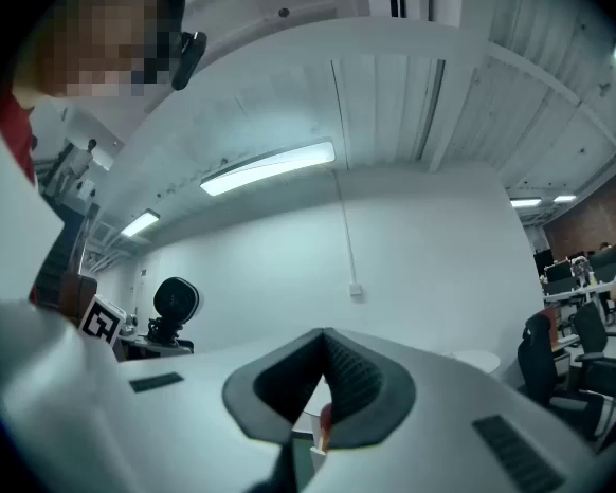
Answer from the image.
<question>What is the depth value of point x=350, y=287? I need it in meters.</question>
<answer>Looks like 1.21 m.</answer>
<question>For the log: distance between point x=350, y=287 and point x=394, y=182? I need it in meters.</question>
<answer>The distance is about 1.16 m.</answer>
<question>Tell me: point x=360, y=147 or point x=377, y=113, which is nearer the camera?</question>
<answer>It looks like point x=377, y=113 is nearer.</answer>
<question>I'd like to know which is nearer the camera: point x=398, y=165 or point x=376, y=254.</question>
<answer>Closer: point x=376, y=254</answer>
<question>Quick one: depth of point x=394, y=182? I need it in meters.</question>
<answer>1.45 m or so.</answer>
